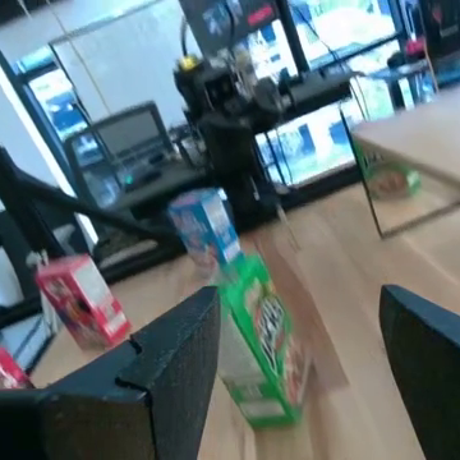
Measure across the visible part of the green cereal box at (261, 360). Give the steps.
Actual span ≈ 12.8 cm
Endpoints: (222, 277), (290, 422)
Apparent span = √((290 - 222)² + (422 - 277)²) = 160 px
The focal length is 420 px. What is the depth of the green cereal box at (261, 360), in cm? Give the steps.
Depth = focal length · actual span / apparent span = 420 · 12.8 / 160 = 33.6 cm
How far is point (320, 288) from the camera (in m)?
0.497
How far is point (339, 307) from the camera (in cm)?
44.7
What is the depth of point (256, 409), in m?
0.328
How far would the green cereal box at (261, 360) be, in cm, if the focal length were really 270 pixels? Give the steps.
Depth = focal length · actual span / apparent span = 270 · 12.8 / 160 = 21.6 cm
